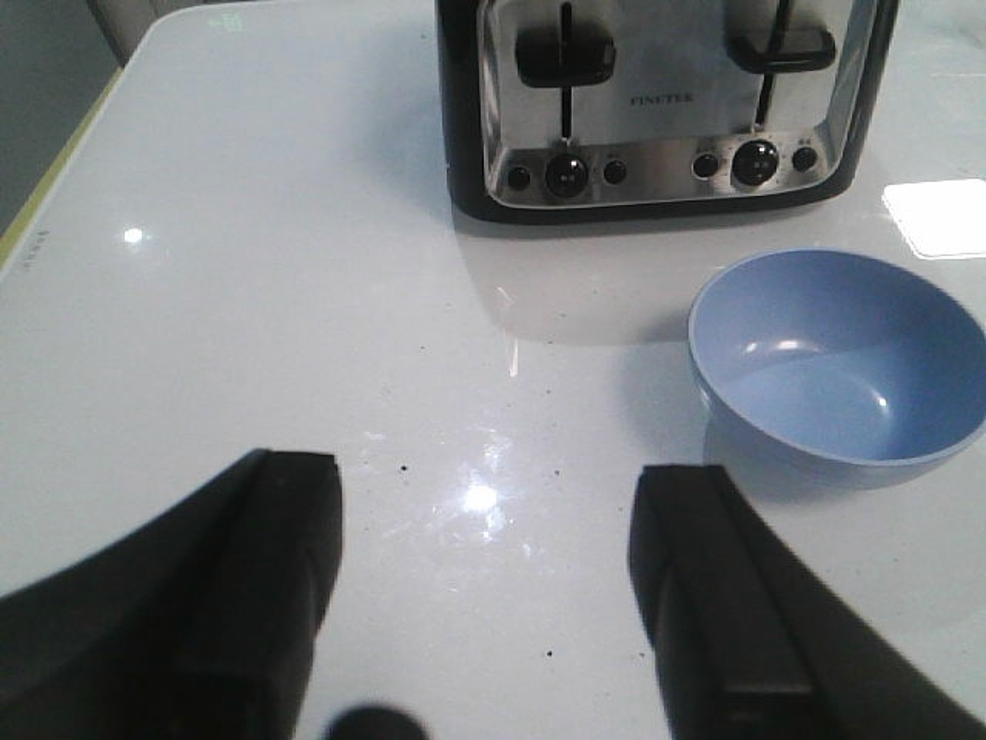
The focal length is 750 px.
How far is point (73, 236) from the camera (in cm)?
54.5
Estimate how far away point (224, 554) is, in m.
0.090
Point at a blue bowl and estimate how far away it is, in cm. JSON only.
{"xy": [837, 363], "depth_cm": 40.6}
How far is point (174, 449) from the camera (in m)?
0.406
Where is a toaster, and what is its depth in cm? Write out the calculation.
Pixel: (590, 108)
Opposite edges: (442, 111), (871, 111)
Span in pixels = 871 - 442 = 429 px
Real span ~ 25.2 cm
Distance from the camera = focal length * real span / span in pixels = 750 * 25.2 / 429 = 44.1 cm
